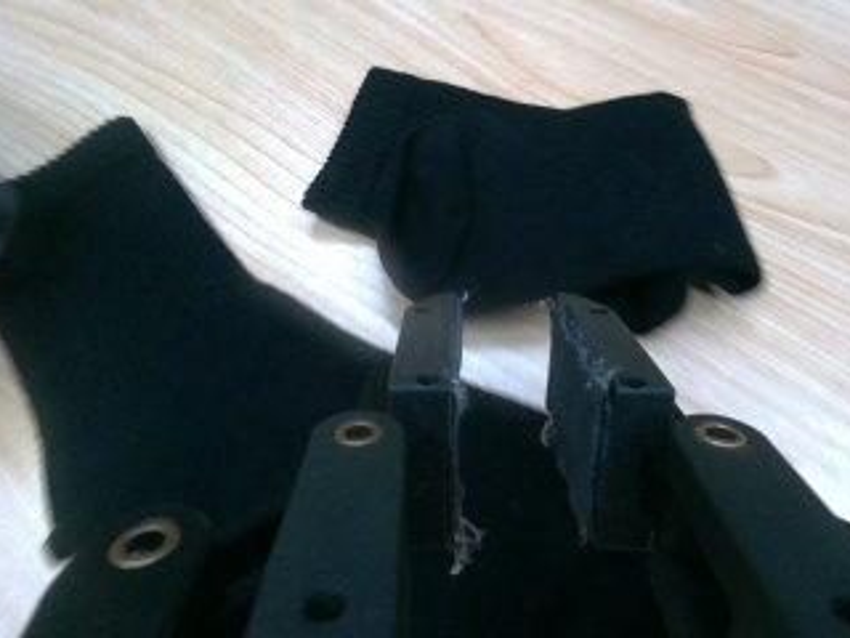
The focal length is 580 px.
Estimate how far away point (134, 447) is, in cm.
16.3
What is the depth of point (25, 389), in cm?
17.4
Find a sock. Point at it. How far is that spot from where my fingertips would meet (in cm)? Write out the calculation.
Where the fingertips would meet: at (493, 352), depth: about 11.2 cm
Sock: at (521, 203), depth: about 18.5 cm
Ahead = object depth - fingertip depth = 18.5 - 11.2 = 7.3 cm
Right of the fingertips: about 1.5 cm
Down from the fingertips: about -4.3 cm
Total distance = sqrt(ahead^2 + right^2 + down^2) = sqrt(7.3^2 + 1.5^2 + (-4.3)^2) = 8.6 cm
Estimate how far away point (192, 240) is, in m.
0.20
